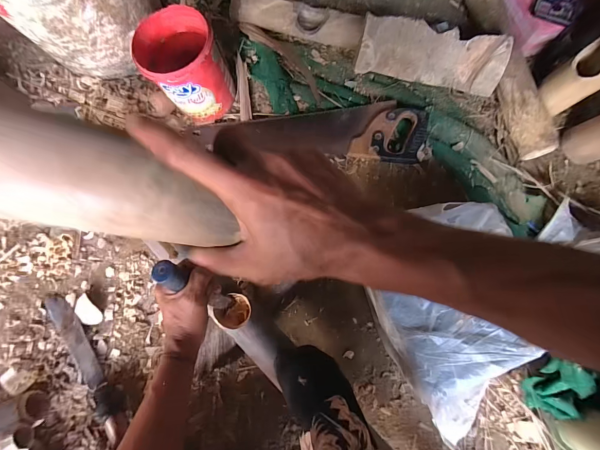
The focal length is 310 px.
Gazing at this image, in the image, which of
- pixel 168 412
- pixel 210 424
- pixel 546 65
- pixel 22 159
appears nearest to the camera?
pixel 22 159

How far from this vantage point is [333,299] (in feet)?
1.99

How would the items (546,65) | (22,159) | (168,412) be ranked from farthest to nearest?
(546,65)
(168,412)
(22,159)

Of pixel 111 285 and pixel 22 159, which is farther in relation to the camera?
pixel 111 285

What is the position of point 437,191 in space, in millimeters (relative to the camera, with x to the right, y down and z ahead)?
(286, -69, 639)

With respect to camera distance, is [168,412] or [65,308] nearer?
[168,412]

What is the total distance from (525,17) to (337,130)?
428 millimetres

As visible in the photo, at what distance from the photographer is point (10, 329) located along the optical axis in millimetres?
596

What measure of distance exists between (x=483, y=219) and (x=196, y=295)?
0.46 meters

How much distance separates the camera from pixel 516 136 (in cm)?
61.8

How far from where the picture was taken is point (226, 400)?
0.58 m

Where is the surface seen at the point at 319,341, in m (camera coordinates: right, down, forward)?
(0.039, 0.226, 0.596)

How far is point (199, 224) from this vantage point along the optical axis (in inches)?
7.90

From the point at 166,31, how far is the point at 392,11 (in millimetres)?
495

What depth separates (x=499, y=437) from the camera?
1.865 ft

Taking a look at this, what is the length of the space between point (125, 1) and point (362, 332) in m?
0.74

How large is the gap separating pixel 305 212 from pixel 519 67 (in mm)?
679

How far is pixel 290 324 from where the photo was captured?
603 millimetres

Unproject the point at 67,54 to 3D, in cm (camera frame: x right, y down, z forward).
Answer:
(-43.9, -32.2, 58.3)

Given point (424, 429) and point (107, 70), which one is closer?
point (424, 429)

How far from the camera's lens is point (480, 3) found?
2.102ft

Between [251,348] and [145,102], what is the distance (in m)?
0.56

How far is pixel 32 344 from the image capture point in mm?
594
